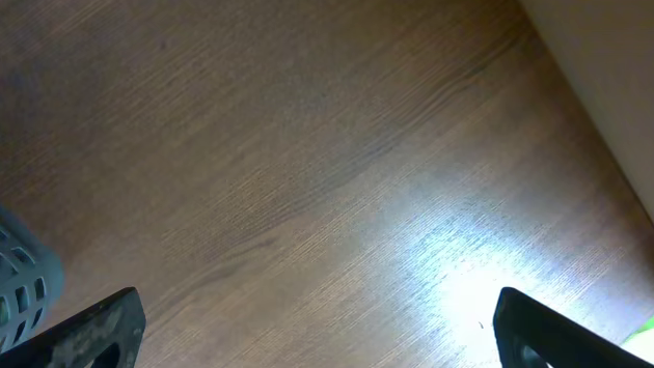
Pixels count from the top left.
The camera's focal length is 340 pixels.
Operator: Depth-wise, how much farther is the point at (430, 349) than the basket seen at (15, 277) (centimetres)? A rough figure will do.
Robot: 14 cm.
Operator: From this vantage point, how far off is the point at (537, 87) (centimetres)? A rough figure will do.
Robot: 38 cm.
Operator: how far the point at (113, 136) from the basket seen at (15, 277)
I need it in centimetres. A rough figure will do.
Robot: 14 cm.
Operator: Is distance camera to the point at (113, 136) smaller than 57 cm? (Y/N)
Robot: Y.
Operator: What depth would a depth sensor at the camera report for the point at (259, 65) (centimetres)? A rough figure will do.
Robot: 34 cm.
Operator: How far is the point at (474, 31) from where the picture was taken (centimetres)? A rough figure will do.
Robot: 37 cm.
